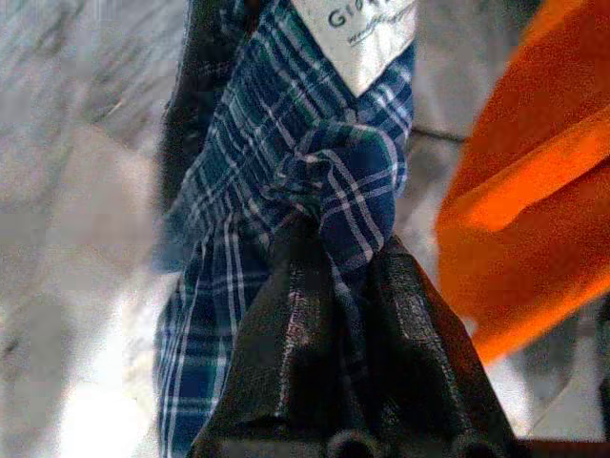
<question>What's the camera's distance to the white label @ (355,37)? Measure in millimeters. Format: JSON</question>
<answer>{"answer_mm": 97}</answer>
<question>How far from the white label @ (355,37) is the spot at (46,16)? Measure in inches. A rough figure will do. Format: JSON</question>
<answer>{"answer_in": 51}</answer>
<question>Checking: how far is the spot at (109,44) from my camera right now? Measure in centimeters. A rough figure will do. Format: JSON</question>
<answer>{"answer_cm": 103}</answer>
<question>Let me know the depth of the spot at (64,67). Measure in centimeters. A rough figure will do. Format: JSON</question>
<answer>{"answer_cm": 97}</answer>
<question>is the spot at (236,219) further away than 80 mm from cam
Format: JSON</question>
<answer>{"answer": true}</answer>
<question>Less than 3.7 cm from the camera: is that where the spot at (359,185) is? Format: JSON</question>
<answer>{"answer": false}</answer>
